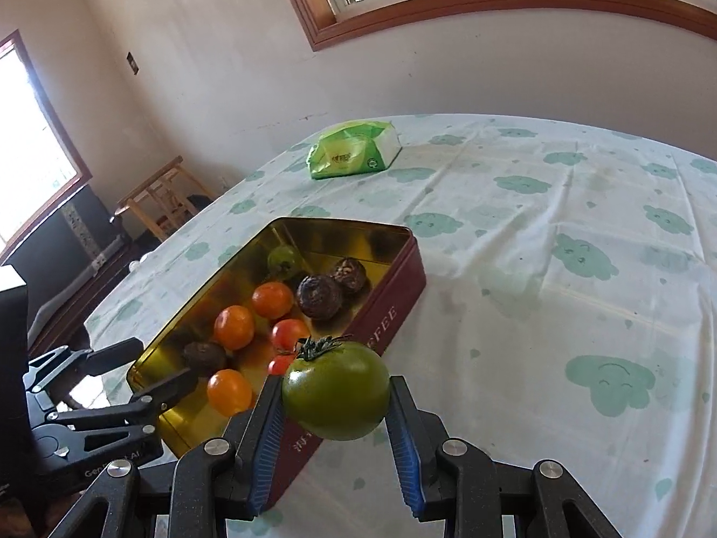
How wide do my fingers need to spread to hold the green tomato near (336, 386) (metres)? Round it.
It's about 0.04 metres across.
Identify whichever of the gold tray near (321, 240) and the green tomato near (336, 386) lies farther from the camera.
It's the gold tray.
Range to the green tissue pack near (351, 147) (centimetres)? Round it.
Close to 46 centimetres.
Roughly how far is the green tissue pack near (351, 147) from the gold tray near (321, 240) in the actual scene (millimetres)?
Straight line: 212 millimetres.
